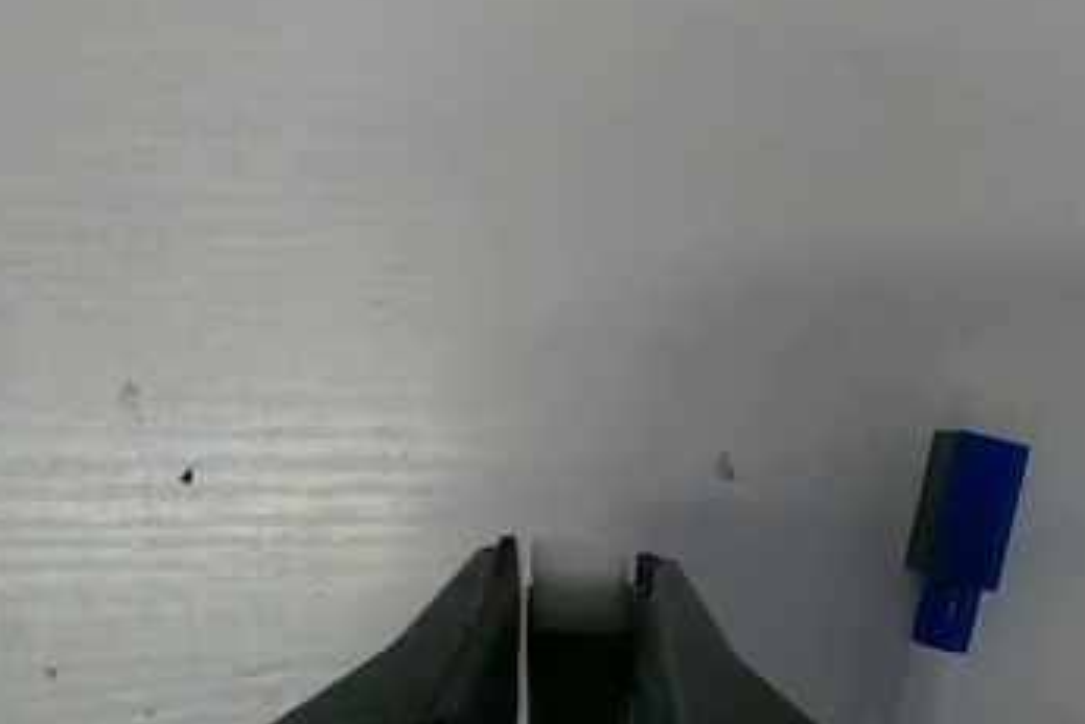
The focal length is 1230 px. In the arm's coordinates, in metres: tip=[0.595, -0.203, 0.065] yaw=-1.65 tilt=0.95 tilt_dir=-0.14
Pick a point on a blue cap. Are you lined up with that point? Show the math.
Blue cap: at (970, 490)
Where the gripper would land, going straight down: (580, 580)
Offset right in the picture ≈ 0.059 m
Offset up in the picture ≈ 0.013 m
Picture right, in the arm's axes = (cos(yaw), sin(yaw)) = (cos(-1.65), sin(-1.65)) = (-0.079, -0.997)
Picture up, in the arm's axes = (-sin(yaw), cos(yaw)) = (0.997, -0.079)
Move = offset right × picture right + offset up × picture up = 0.059 × (-0.079, -0.997) + 0.013 × (0.997, -0.079) = (0.008, -0.060) m
Goal = tip + move = (0.595, -0.203) + (0.008, -0.060) = (0.603, -0.263) m
Length of the move = √(0.008² + (-0.060)²) = 0.061 m
Lined up (within 0.02 m)? 0.061 ≥ 0.02, so no
